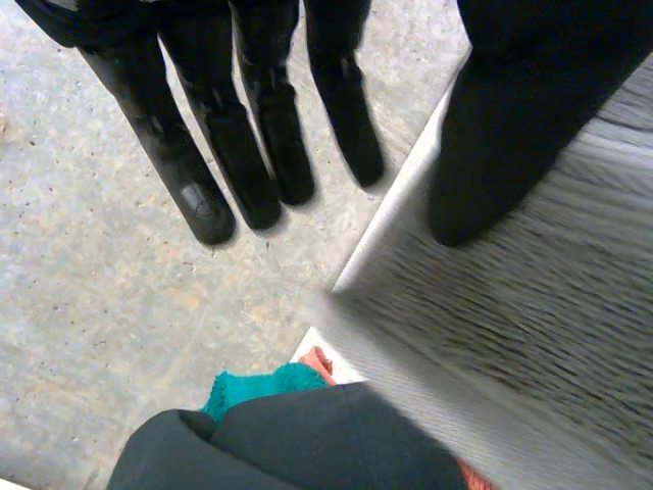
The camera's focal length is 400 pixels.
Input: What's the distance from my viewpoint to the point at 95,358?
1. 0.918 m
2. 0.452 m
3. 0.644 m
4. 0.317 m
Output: 2. 0.452 m
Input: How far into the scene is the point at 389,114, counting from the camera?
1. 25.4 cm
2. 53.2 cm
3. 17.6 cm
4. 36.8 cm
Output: 2. 53.2 cm
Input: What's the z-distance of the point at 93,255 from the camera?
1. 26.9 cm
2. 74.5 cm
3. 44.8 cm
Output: 3. 44.8 cm
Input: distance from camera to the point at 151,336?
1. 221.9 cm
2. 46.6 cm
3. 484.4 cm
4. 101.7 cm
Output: 2. 46.6 cm
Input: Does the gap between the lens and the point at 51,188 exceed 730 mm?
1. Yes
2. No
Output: 2. No
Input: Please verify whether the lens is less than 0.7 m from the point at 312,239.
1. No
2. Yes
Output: 2. Yes
